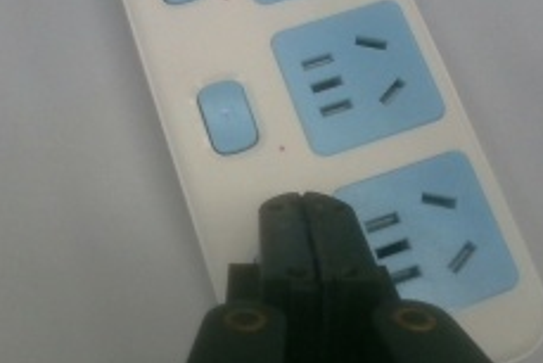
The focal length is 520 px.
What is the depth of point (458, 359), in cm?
6.3
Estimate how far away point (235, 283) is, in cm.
8.6
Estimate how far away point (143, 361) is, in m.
0.140
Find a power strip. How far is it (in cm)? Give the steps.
Position in the image: (309, 105)
Endpoints: (182, 179), (453, 92)
Apparent span = sqrt((453 - 182)^2 + (179 - 92)^2) = 285 px
True span ≈ 6.9 cm
Depth = focal length * true span / apparent span = 520 * 6.9 / 285 = 12.6 cm
